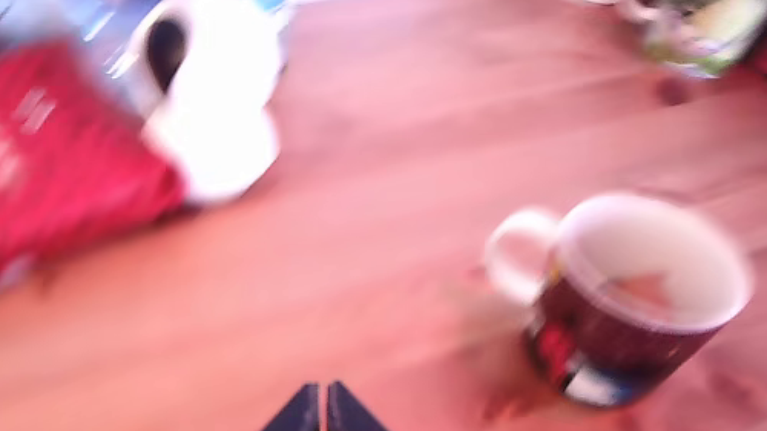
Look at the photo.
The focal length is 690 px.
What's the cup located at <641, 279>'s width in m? Around 0.099 meters, I'd say.
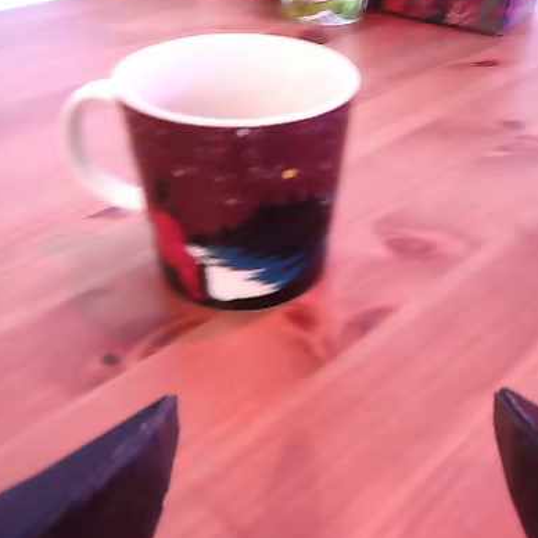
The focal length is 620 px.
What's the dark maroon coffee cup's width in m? Around 0.104 meters, I'd say.
